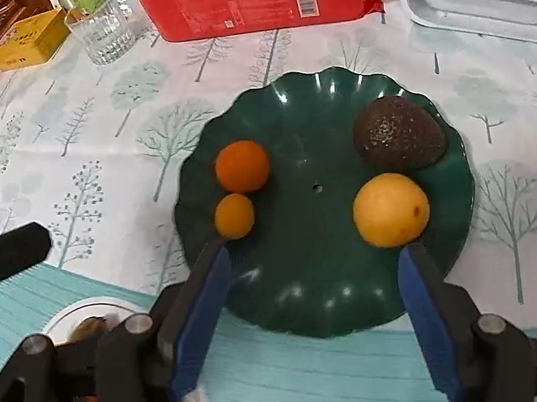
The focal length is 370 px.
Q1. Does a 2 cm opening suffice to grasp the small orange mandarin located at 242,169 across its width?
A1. no

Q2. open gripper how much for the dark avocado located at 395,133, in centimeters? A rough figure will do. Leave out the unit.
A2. 7

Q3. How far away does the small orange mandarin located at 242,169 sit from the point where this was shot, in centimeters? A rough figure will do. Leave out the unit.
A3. 29

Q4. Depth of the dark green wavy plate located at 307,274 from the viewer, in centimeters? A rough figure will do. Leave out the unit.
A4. 27

